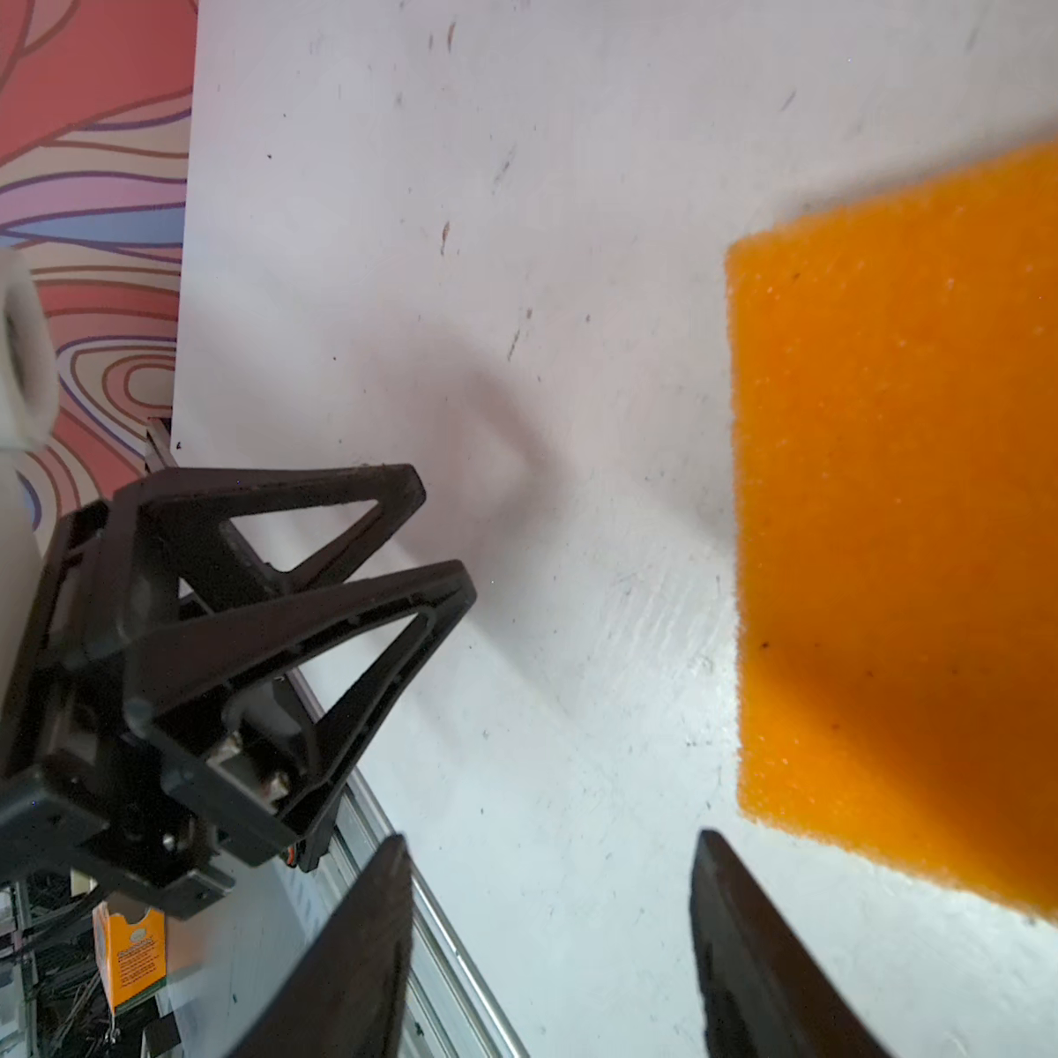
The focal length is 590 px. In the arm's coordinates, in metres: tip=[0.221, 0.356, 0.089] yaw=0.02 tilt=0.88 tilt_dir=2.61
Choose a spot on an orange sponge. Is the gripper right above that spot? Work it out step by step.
Orange sponge: at (972, 324)
Spot straight below the gripper: (749, 733)
Offset right in the image ≈ 0.043 m
Offset up in the image ≈ 0.085 m
Image right, in the arm's axes = (cos(yaw), sin(yaw)) = (cos(0.02), sin(0.02)) = (1.000, 0.020)
Image up, in the arm's axes = (-sin(yaw), cos(yaw)) = (-0.020, 1.000)
Move = offset right · image right + offset up · image up = 0.043 · (1.000, 0.020) + 0.085 · (-0.020, 1.000) = (0.041, 0.086) m
Target = tip + move = (0.221, 0.356) + (0.041, 0.086) = (0.262, 0.442) m
Length of the move = √(0.041² + 0.086²) = 0.095 m
Lined up (within 0.02 m)? 0.095 ≥ 0.02, so no
